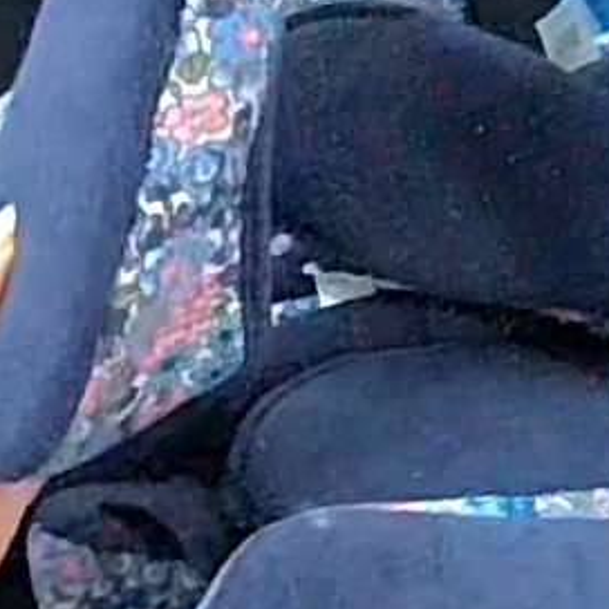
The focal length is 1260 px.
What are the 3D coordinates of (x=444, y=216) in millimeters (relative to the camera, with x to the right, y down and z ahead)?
(51, -32, 453)

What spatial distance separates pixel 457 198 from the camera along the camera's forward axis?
1.482ft

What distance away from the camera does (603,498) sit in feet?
1.243

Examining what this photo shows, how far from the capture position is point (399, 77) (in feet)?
1.457

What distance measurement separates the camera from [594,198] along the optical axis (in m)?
0.451

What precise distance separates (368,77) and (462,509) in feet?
0.540

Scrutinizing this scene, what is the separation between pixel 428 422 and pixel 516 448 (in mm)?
30

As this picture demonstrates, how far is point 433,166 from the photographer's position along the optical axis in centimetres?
45.0

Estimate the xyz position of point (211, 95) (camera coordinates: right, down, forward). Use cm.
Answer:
(-2.3, -5.2, 31.5)

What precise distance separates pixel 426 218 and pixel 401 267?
0.020 metres

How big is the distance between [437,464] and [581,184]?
0.389 feet

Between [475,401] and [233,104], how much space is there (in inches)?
6.30

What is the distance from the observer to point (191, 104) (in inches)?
12.38

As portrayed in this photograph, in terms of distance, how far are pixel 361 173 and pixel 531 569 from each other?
16.4cm

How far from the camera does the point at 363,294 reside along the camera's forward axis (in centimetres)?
45.3

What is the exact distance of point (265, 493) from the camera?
39.5cm

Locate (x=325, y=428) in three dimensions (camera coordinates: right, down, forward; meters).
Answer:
(0.007, 0.040, 0.413)

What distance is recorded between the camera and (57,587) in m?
0.410
